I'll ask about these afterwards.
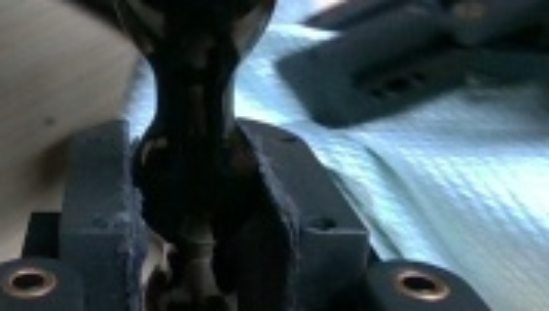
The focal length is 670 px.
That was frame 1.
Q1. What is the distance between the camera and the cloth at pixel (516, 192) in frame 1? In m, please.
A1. ~0.164 meters

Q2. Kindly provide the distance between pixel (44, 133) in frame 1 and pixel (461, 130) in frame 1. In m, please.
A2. ~0.120 meters

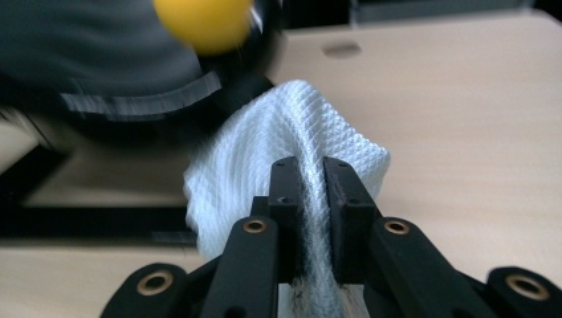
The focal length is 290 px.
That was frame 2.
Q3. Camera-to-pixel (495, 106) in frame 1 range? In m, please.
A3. ~0.175 meters

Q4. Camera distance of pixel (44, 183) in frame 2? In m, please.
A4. ~0.259 meters

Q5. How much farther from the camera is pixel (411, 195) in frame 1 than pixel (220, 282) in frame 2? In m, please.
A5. 0.117 meters

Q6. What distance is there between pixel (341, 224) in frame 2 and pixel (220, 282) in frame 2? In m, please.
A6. ~0.033 meters

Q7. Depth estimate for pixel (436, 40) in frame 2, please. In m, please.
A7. ~0.359 meters

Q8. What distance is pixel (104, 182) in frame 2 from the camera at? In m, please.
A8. ~0.246 meters

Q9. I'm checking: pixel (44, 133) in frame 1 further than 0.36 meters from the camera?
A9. no

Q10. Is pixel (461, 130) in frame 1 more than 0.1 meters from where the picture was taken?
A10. yes

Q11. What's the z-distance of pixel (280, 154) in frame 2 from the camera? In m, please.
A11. ~0.101 meters

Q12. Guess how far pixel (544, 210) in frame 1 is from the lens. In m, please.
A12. ~0.162 meters

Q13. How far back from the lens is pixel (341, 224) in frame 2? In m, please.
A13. ~0.071 meters

